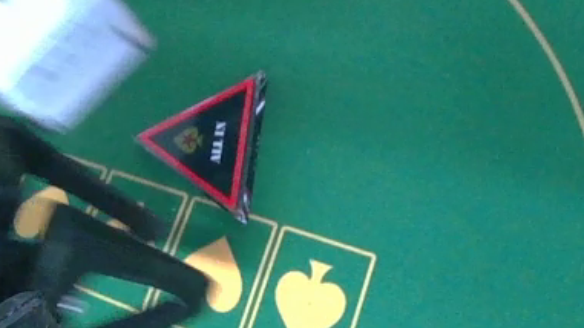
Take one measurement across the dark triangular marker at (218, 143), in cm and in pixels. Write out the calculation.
Real size ≈ 5.5 cm
Endpoints: (191, 180), (266, 82)
Size in the image = √((266 − 191)² + (180 − 82)²) = 123 px
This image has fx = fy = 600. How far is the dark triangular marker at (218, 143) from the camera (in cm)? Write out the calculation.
Distance = focal length × real size ÷ size in the image = 600 × 5.5 ÷ 123 = 26.8 cm
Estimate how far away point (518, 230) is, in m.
0.240
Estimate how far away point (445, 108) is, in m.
0.261
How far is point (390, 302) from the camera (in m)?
0.242
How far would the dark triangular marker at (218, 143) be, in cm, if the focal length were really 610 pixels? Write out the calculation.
Distance = focal length × real size ÷ size in the image = 610 × 5.5 ÷ 123 = 27.3 cm
